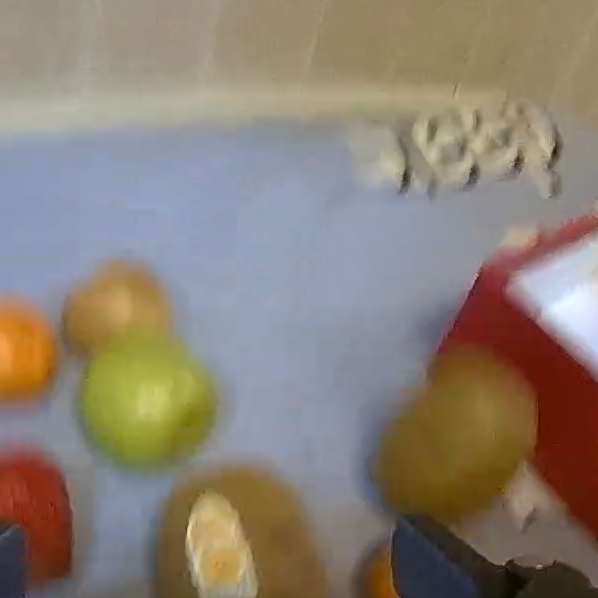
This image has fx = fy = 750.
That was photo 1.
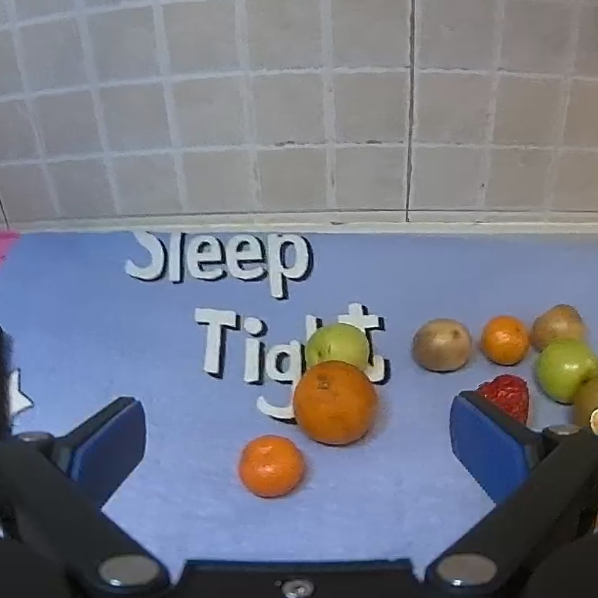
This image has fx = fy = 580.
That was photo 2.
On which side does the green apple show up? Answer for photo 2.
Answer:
right
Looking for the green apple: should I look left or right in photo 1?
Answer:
left
